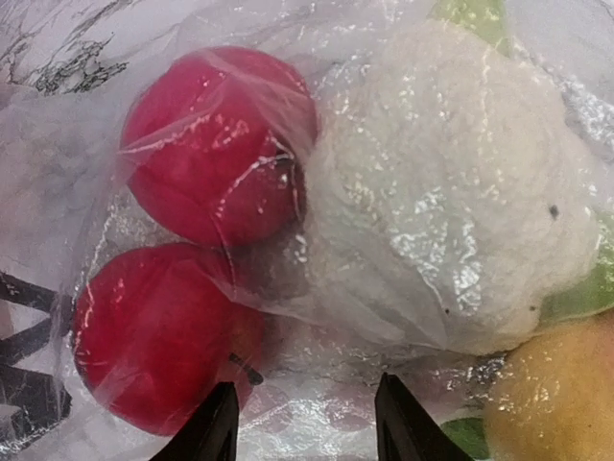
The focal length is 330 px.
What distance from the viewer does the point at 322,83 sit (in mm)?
159

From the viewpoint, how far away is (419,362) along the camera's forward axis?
0.130 metres

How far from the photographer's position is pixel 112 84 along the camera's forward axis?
200mm

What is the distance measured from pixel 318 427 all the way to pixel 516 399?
9.3cm

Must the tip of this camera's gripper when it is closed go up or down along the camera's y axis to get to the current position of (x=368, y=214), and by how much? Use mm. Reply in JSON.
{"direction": "up", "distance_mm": 55}

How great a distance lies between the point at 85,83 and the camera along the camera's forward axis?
0.210m

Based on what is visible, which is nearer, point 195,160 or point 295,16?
point 195,160

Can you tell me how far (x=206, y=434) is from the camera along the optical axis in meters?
0.064

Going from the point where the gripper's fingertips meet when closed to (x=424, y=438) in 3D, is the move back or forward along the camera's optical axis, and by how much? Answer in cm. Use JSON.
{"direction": "back", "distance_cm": 3.4}

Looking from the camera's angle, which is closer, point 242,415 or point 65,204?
point 242,415

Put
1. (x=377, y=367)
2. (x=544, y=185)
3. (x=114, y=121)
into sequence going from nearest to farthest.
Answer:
(x=544, y=185) → (x=377, y=367) → (x=114, y=121)

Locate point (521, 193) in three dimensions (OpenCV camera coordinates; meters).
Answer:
(0.053, -0.008, 0.067)

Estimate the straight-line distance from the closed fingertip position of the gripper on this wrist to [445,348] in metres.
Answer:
0.047

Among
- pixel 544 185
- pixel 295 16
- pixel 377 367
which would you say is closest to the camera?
pixel 544 185

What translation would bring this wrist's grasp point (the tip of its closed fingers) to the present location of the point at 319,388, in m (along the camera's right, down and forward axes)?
(0.007, 0.022, 0.045)

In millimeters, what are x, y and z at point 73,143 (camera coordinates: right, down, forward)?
(-170, -63, 202)

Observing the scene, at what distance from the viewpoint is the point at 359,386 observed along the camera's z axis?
13.5 cm

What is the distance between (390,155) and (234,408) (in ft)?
0.283

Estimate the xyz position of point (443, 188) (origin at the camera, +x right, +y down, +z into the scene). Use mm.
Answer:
(35, -9, 75)

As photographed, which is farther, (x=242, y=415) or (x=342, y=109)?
(x=242, y=415)

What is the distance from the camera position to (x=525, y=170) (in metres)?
0.066

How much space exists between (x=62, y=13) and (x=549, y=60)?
1.477ft

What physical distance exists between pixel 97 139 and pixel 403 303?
21.6 centimetres

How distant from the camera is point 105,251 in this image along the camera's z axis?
17.9 cm

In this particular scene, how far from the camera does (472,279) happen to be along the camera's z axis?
0.076 meters

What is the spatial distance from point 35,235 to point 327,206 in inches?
9.46

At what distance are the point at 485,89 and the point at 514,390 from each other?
0.286 ft
